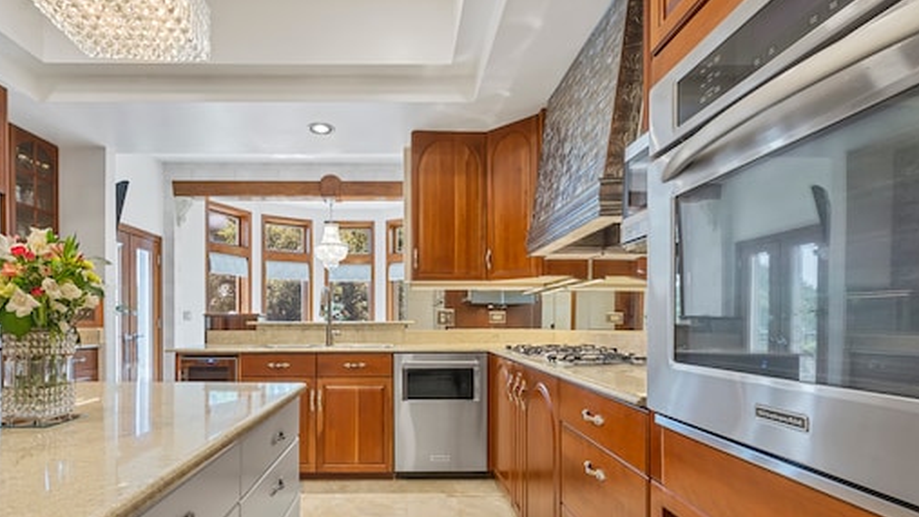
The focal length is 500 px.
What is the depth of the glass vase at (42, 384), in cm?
116.0
